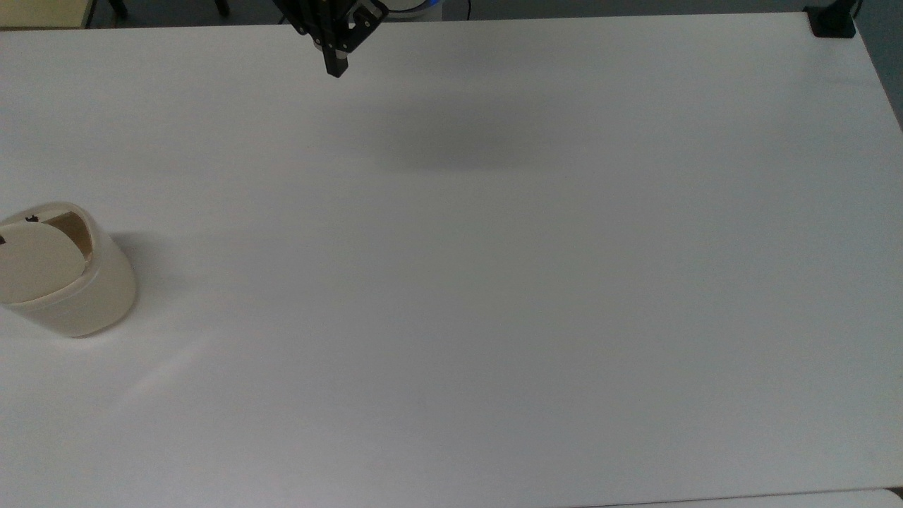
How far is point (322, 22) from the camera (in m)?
0.591
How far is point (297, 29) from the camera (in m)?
0.622
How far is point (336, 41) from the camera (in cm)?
61.2
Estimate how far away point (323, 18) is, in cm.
58.5
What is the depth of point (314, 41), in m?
0.622
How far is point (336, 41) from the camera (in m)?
0.612
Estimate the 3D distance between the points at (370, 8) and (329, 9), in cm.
3.8
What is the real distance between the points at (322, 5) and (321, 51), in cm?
6.8
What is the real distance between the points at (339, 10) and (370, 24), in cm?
3.3
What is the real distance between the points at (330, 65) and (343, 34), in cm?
4.0
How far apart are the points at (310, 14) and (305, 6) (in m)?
0.008
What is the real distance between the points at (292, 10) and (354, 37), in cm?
7.2
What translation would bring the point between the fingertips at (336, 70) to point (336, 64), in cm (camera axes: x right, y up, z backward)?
0.2, 0.1, 1.8
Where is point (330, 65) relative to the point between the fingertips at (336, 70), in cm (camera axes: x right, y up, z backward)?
-0.3, -0.1, 1.9
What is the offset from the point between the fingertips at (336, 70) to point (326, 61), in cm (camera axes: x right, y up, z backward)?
-0.7, 0.3, 2.0
